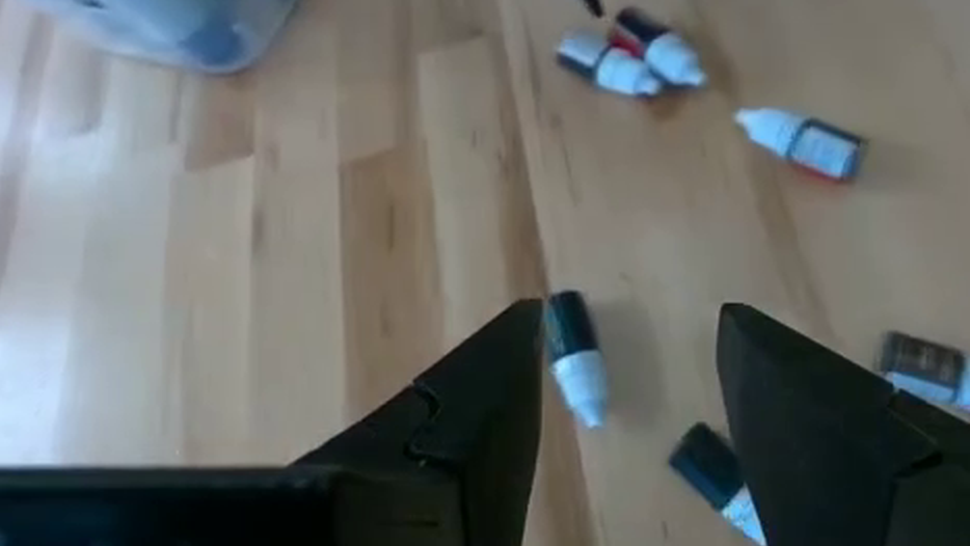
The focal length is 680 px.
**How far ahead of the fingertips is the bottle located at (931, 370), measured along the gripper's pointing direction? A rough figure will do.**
0.09 m

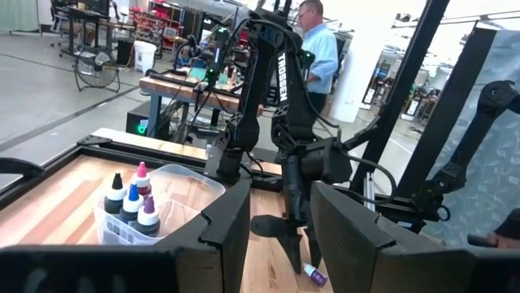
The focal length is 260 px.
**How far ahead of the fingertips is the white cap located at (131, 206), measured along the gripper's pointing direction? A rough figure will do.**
0.23 m

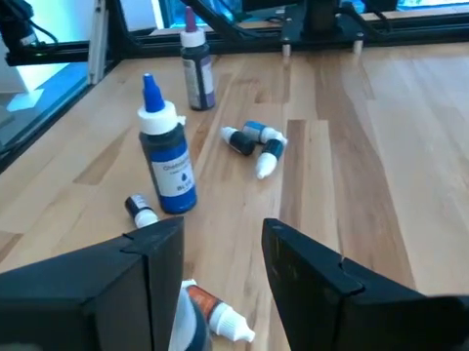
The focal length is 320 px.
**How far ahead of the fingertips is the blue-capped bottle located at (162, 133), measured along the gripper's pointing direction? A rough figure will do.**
0.12 m

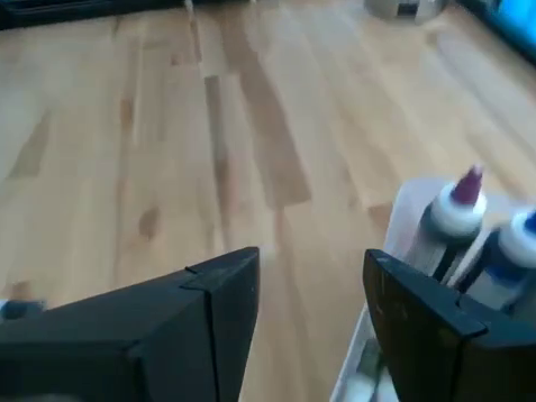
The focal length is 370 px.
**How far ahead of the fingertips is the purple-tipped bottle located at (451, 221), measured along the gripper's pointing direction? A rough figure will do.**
0.10 m

